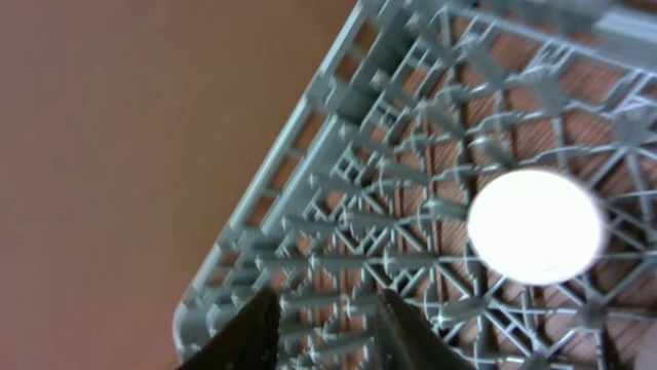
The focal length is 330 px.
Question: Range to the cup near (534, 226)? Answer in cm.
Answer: 17

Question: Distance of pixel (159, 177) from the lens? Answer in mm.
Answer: 353

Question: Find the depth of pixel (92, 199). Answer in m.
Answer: 0.33

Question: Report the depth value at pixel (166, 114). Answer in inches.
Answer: 13

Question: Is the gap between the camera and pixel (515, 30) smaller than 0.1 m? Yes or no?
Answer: No

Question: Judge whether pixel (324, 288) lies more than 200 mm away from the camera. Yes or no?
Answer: Yes

